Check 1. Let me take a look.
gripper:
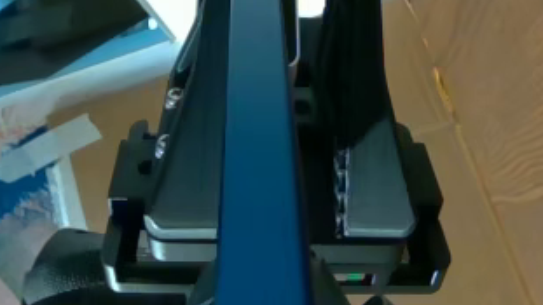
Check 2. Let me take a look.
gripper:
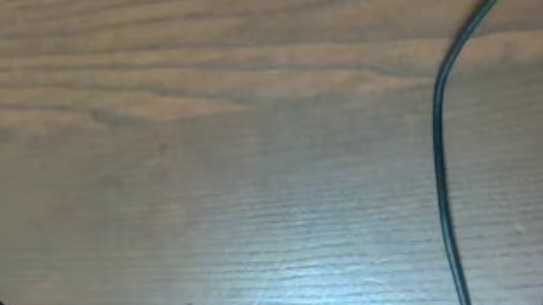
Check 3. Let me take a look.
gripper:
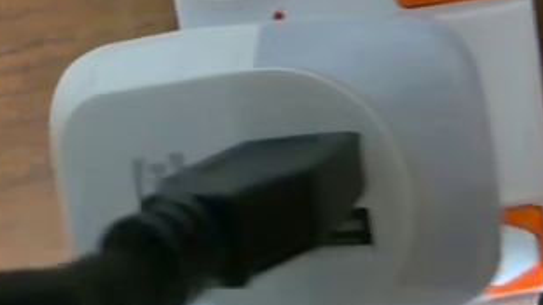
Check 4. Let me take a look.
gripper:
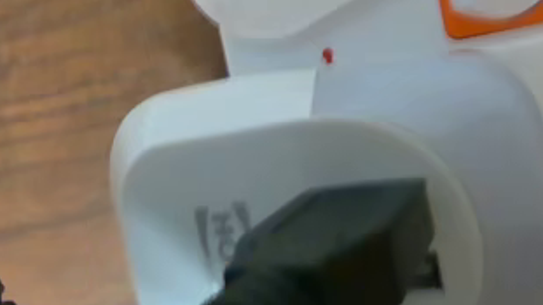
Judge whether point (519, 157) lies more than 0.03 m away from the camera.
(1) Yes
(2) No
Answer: 1
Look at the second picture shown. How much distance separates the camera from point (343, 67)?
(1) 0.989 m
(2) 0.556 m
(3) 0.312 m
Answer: 3
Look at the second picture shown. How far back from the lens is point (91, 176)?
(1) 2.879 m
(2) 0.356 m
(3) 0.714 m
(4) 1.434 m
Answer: 2
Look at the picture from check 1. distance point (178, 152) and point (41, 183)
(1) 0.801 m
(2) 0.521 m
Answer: 1
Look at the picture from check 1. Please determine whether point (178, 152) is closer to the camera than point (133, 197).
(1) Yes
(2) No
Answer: 1
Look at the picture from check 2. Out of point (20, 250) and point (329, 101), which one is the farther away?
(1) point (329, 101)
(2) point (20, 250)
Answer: 2
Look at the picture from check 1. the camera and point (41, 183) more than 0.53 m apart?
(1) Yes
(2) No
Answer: 1
